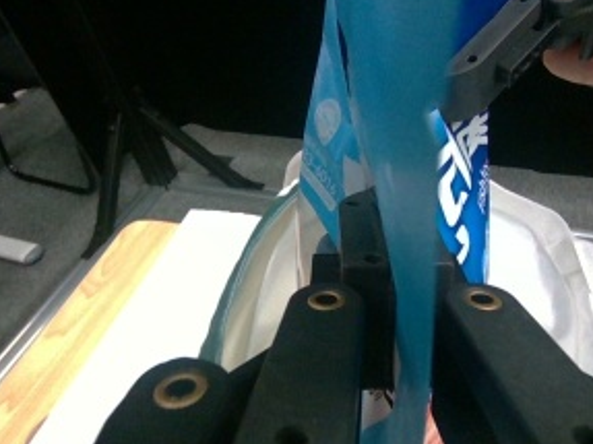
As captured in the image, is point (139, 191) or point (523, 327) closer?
point (523, 327)

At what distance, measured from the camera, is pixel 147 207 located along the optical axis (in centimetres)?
150.2

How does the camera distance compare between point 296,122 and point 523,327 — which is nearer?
point 523,327

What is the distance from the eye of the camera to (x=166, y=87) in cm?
150.3

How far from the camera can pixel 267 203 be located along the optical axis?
1419 mm

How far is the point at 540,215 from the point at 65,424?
40.7cm

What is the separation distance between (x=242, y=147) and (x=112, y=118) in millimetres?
417

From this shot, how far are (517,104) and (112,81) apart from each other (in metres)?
1.108

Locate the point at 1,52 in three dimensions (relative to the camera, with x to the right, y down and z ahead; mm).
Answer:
(-909, -526, 1459)

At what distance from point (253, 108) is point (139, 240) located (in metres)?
1.008

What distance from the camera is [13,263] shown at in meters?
1.446

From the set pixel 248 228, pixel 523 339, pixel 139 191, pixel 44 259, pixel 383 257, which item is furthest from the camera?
pixel 139 191

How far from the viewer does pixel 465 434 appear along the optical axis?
2.54 inches

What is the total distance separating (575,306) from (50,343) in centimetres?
46.6

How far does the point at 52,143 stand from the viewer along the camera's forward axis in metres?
1.888

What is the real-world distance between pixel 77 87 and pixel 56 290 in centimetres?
57.7

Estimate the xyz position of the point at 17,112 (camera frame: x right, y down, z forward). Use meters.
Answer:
(-1.250, -0.495, 2.124)

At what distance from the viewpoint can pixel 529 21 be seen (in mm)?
134

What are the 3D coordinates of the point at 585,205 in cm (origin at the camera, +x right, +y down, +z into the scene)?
(83.7, -4.8, 122.2)

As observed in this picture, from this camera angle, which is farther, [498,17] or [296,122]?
[296,122]

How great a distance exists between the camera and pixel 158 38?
54.53 inches

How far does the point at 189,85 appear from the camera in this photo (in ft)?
4.873

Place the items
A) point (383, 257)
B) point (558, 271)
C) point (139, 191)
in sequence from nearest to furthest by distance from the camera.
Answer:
1. point (383, 257)
2. point (558, 271)
3. point (139, 191)
